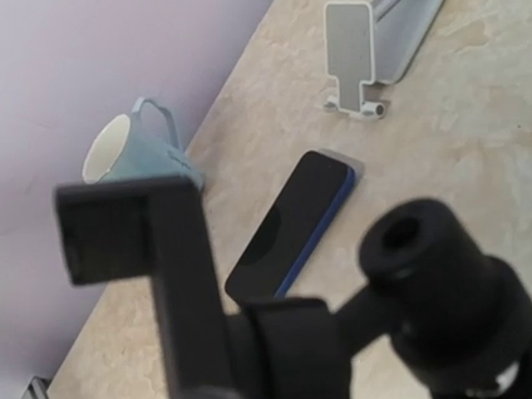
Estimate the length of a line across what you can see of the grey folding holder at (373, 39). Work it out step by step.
Actual size ≈ 8.4 cm
Edge pixels: (325, 10), (413, 56)
Size in the image = sqrt((413 - 325)^2 + (56 - 10)^2) = 99 px
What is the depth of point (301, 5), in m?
0.703
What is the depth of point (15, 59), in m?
0.704
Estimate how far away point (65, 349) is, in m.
0.818
